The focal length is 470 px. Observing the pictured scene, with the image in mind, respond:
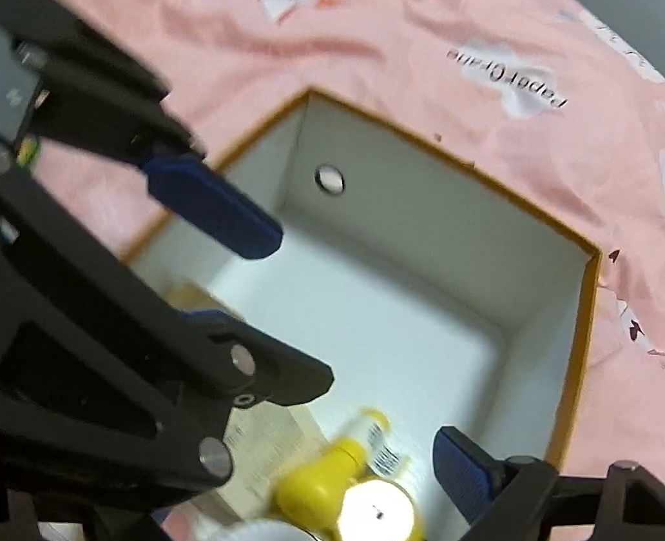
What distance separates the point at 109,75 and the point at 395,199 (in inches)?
9.19

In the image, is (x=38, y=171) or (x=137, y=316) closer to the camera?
(x=137, y=316)

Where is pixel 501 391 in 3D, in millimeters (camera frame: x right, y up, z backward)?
(120, -84, -320)

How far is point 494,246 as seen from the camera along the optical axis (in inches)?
12.40

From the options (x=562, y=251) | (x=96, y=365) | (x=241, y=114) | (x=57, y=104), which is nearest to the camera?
(x=96, y=365)

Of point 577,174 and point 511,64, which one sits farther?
point 511,64

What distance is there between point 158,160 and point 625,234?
1.607 feet

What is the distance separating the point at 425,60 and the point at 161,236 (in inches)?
17.89

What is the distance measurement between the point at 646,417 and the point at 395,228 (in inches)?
8.90

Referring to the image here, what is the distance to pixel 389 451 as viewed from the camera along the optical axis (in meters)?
0.284

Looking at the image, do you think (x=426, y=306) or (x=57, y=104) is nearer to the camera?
(x=57, y=104)

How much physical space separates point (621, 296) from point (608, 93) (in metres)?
0.298

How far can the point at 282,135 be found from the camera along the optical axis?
0.978 feet

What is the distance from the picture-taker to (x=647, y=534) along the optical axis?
5.3 centimetres

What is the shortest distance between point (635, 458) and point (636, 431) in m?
0.022

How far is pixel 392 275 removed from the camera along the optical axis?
1.201ft

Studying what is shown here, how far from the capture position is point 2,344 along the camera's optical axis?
50 millimetres

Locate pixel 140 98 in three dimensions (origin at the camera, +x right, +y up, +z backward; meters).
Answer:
(-0.054, 0.050, -0.124)

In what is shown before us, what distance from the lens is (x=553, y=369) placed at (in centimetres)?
25.3

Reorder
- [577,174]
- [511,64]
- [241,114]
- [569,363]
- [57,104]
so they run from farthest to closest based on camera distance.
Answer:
[511,64]
[577,174]
[241,114]
[569,363]
[57,104]

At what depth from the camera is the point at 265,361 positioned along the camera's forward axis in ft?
0.381

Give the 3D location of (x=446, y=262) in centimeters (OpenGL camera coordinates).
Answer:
(8.3, 0.6, -34.7)

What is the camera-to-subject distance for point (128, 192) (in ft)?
1.083
